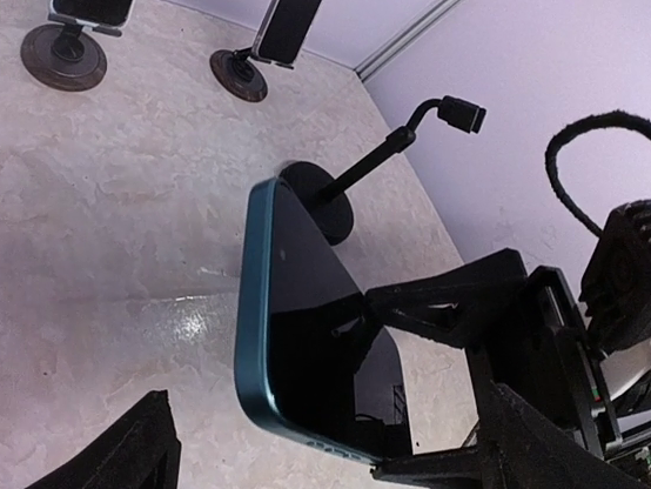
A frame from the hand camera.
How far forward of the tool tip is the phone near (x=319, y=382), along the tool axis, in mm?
8
